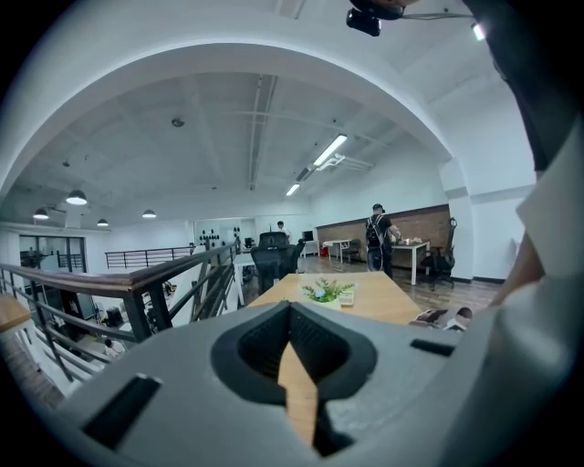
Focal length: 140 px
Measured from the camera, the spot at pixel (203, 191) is 448.2 cm away.
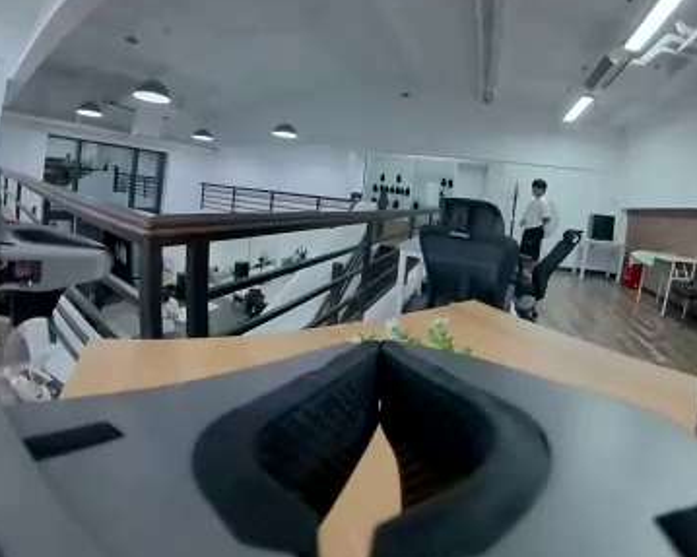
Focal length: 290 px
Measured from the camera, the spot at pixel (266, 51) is 361.5 cm away.
